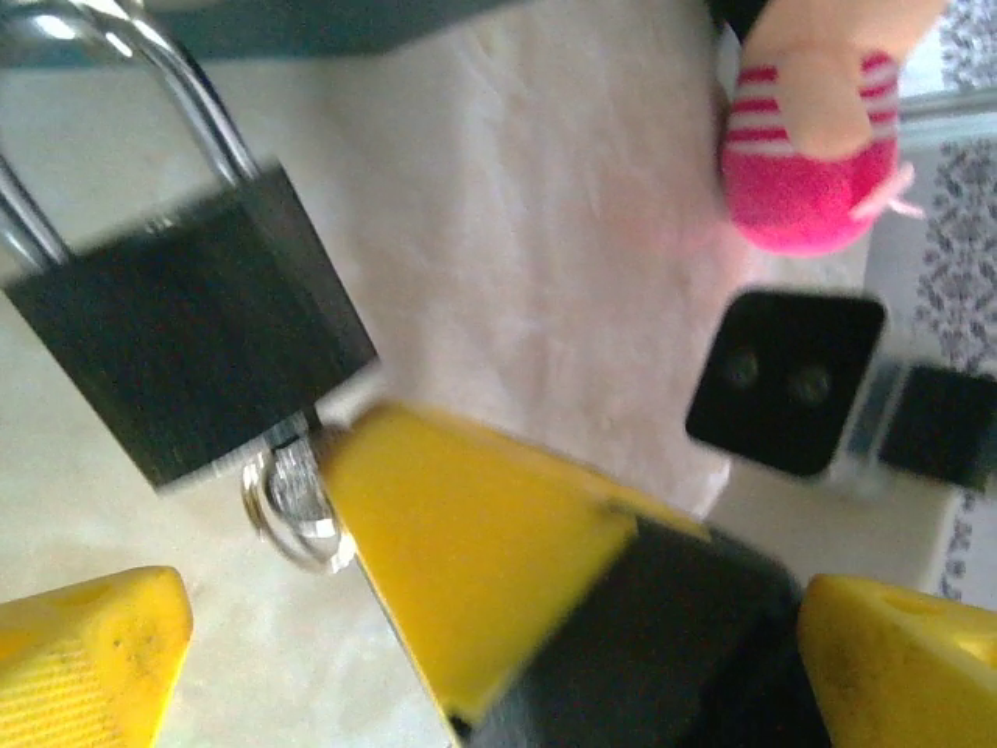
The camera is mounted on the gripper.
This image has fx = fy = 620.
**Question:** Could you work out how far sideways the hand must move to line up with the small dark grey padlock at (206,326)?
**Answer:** Close to 1.3 in to the left.

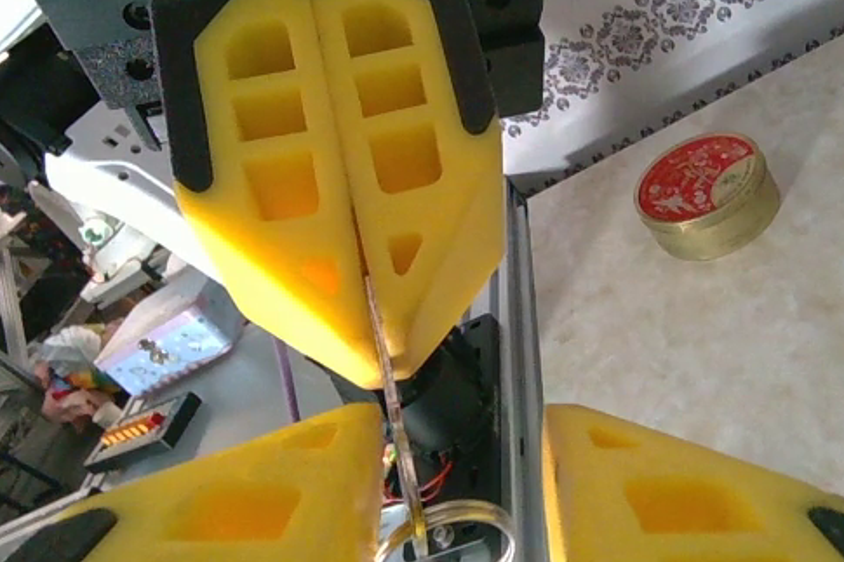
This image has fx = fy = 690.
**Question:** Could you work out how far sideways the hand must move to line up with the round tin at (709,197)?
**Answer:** Close to 6.9 in to the right.

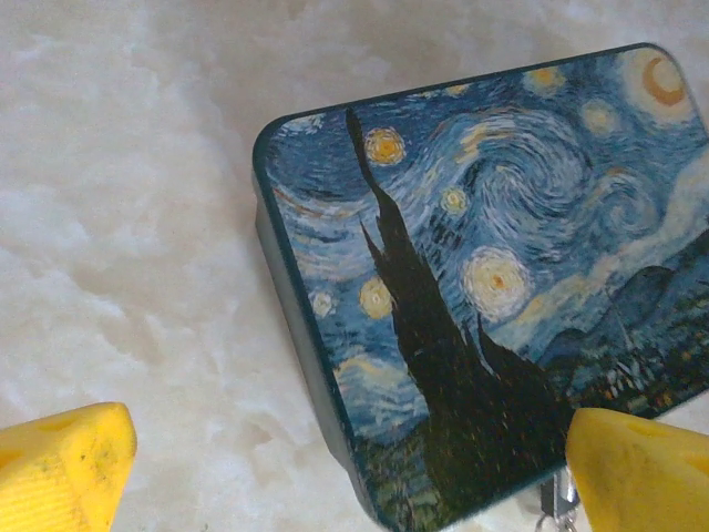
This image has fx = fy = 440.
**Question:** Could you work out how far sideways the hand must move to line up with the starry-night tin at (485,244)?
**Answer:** Close to 1.7 in to the right.

